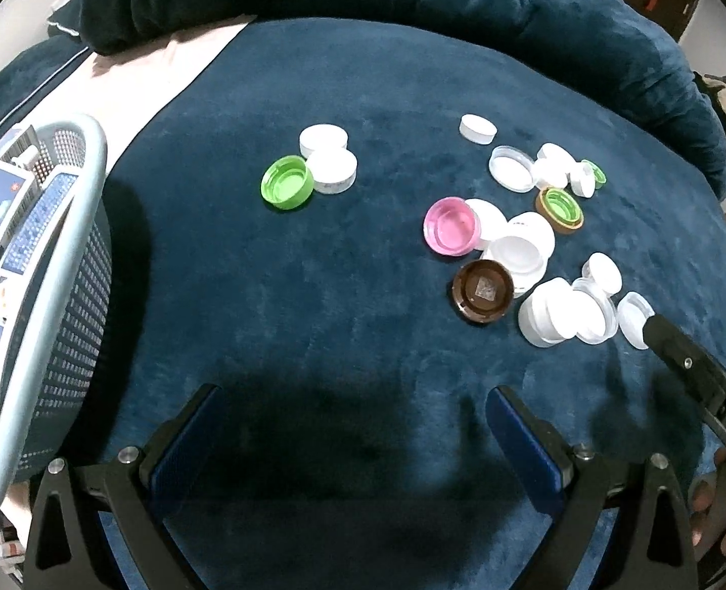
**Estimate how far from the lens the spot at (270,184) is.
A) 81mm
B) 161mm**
B

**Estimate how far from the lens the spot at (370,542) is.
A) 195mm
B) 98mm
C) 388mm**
B

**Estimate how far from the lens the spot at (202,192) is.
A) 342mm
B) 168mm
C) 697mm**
B

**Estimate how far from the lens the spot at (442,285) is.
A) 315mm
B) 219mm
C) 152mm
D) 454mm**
C

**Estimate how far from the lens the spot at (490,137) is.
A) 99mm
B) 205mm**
B

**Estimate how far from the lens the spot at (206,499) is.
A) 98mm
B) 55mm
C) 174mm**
A

